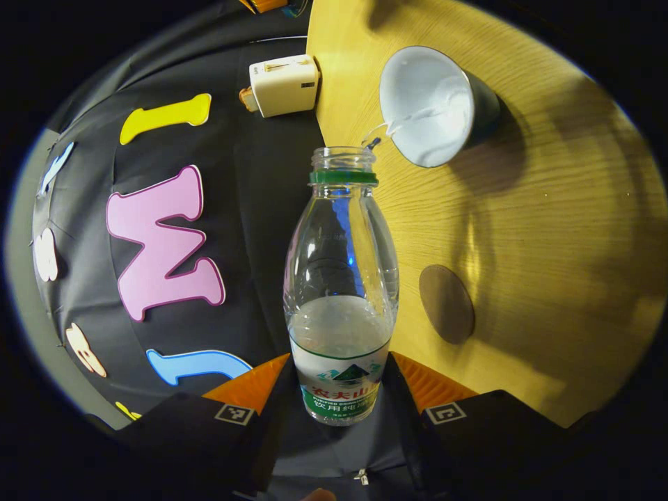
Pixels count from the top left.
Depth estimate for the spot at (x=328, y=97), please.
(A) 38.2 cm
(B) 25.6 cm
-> A
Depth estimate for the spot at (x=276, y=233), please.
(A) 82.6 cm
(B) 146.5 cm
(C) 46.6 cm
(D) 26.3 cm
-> C
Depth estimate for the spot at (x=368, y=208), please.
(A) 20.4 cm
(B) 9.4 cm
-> B
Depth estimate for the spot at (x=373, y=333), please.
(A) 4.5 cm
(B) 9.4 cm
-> B
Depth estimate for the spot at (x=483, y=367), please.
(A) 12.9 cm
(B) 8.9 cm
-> A
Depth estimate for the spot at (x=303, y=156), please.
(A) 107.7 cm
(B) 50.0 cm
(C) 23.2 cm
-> B
